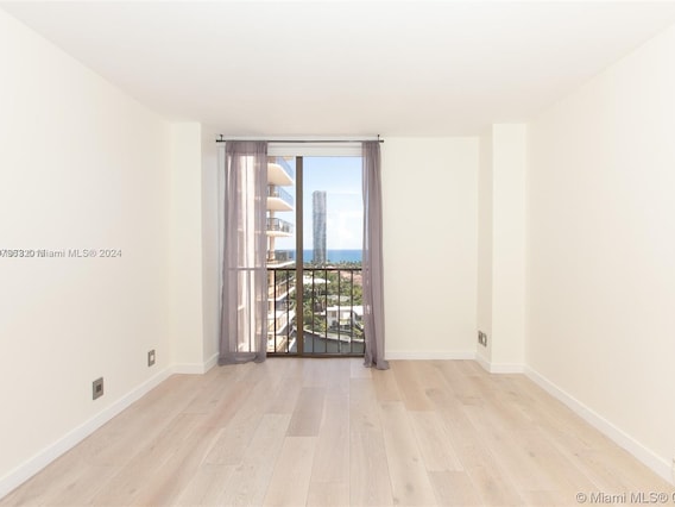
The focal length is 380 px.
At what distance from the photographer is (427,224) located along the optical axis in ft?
12.8

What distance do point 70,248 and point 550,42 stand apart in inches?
118

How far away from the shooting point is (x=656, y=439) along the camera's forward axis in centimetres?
195

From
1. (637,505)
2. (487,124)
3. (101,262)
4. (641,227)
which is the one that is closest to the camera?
(637,505)

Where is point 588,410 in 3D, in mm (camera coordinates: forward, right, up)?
(2490, 1706, -1059)

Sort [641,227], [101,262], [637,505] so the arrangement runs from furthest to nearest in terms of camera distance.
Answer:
[101,262], [641,227], [637,505]

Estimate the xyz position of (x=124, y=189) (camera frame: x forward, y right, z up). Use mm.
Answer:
(2845, -1580, 473)

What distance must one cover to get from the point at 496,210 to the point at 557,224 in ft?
2.14

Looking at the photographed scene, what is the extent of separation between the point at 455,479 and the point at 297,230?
2.76 m

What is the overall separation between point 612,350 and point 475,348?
168cm

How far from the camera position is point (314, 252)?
4.08 m

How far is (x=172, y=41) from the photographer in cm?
205

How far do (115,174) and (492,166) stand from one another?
3.14m

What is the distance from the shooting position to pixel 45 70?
83.4 inches

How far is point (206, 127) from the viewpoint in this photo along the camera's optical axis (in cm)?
357

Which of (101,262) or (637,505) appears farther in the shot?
(101,262)

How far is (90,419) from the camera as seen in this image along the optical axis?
246 centimetres

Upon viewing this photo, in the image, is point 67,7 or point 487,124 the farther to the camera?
point 487,124

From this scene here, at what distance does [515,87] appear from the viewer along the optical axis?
2.59 m

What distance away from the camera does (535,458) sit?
6.80 ft

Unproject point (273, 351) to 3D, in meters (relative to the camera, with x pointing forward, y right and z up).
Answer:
(4.15, -0.69, -1.08)

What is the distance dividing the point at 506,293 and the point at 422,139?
69.0 inches

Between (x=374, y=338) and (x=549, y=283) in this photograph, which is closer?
(x=549, y=283)
